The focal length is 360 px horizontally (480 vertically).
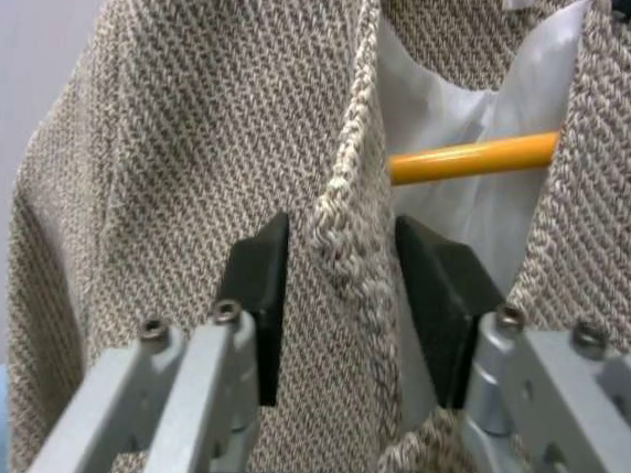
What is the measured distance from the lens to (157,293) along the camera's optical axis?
176 mm

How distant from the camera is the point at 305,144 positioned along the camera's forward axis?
16.4cm

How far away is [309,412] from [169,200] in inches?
4.15

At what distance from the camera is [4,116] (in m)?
0.44

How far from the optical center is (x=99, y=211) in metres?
0.18

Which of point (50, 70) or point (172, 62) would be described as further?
point (50, 70)

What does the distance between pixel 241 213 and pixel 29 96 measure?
18.11 inches

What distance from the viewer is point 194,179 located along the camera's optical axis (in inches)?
6.99

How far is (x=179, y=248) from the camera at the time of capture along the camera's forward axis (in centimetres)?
17.8

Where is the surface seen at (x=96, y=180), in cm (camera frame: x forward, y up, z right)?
(18.4, 2.2, -11.4)

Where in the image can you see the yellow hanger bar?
(473, 159)

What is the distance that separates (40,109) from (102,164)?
1.296ft

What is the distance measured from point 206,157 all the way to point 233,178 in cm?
1.6

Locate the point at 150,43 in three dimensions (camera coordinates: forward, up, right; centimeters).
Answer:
(16.7, 6.8, -7.7)

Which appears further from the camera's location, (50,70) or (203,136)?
(50,70)

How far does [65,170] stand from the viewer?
19.8cm

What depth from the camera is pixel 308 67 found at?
16.2 cm
